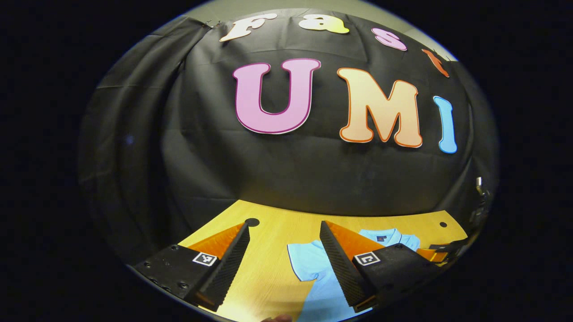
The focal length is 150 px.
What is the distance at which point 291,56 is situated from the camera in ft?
1.23

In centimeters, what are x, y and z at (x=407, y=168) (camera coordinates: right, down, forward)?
(42.6, 2.4, 37.2)

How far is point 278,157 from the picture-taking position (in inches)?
18.40

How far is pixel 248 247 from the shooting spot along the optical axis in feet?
1.01

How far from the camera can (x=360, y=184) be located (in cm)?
42.9

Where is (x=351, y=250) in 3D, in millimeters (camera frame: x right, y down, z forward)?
(48, 73, 78)

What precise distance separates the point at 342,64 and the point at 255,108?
355 mm

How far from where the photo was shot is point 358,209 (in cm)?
45.4

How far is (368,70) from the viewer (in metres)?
0.34

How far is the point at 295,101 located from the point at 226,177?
16.09 inches

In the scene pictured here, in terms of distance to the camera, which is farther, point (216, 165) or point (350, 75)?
point (216, 165)

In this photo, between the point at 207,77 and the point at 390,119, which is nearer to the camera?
the point at 390,119

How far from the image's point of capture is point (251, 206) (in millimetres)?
523

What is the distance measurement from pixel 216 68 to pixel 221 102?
21.4 cm

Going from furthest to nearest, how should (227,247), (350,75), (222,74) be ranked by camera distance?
(222,74)
(350,75)
(227,247)

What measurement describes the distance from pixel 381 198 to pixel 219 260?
534 millimetres

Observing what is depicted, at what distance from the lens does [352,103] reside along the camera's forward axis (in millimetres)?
374

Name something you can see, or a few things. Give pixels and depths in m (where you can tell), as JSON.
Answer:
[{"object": "table", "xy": [269, 268], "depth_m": 0.243}, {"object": "shirt", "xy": [325, 291]}, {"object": "spread sleeve", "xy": [304, 263], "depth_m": 0.261}]
